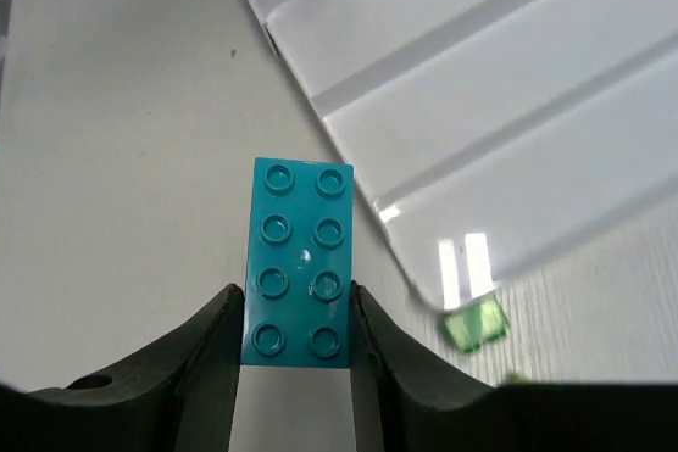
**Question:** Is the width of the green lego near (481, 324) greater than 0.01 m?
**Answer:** Yep.

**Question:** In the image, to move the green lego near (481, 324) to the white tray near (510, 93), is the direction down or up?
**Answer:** Up.

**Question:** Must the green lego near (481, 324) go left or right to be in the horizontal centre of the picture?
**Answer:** Left.

